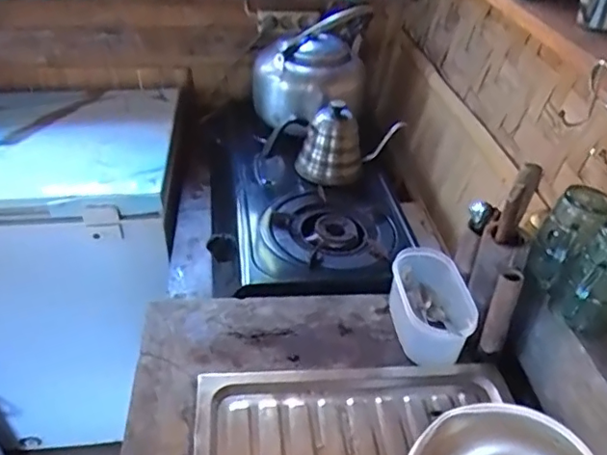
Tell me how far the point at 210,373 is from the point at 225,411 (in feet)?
0.19

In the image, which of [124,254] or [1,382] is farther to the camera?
[1,382]

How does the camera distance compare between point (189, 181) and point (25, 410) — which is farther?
point (25, 410)

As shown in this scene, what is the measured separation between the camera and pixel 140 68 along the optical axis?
1.49 m

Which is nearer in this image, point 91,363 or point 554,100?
point 554,100

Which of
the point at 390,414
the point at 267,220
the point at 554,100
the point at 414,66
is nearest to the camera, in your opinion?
the point at 390,414

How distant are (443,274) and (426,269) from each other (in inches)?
1.06

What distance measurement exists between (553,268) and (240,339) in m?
0.43

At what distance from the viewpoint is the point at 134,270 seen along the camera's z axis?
1236mm

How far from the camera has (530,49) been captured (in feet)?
3.04

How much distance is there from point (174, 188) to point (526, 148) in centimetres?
75.6

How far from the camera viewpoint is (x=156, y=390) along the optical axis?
691mm

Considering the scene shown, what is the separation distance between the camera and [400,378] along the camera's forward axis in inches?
28.64

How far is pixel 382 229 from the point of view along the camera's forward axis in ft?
3.40

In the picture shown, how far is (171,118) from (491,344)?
0.97m

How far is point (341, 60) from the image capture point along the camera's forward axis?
1.21 metres

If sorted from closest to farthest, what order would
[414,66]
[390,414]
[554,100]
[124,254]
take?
[390,414]
[554,100]
[124,254]
[414,66]

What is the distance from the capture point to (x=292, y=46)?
3.759 feet

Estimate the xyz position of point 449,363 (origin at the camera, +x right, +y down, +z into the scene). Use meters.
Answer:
(0.197, 0.184, 0.739)

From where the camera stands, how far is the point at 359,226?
103.1cm

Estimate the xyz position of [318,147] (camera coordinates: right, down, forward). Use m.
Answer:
(0.031, -0.165, 1.119)

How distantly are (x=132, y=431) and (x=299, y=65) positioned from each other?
842mm

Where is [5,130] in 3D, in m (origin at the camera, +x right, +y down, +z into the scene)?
(-0.703, -0.228, 1.291)
